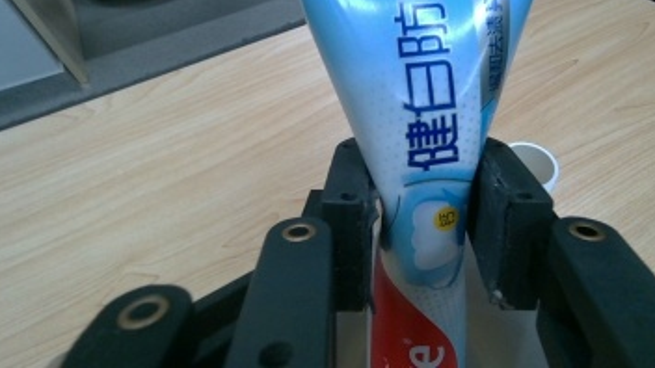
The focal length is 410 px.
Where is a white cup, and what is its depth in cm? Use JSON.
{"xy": [540, 158], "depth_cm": 15.1}
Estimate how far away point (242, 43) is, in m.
1.456
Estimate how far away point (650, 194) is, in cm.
25.1
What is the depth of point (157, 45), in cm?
146.2
